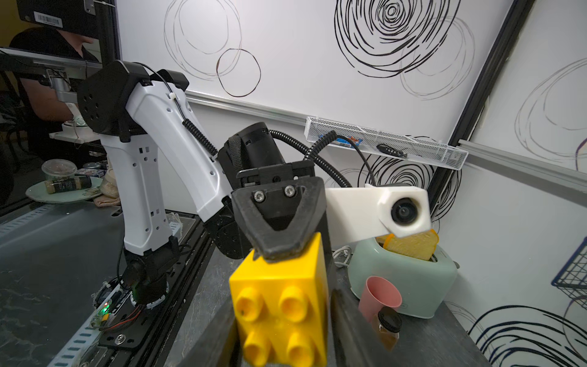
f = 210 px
**Question:** Without any mirroring error, which side of the gripper does the small jar at (389, 324) show up on in the camera image, right or left?
**Answer:** right

**Question:** If a perception system reported the small jar at (389, 324)'s side relative to the gripper in the camera view with left and right swapped by a bug, which side would it report, left or right?
**Answer:** left

**Question:** Suppose a lens blur is added that grows stronger with distance from the camera. Which of the yellow brick at (283, 305) or the small jar at (389, 324) would be more blurred?
**Answer:** the small jar

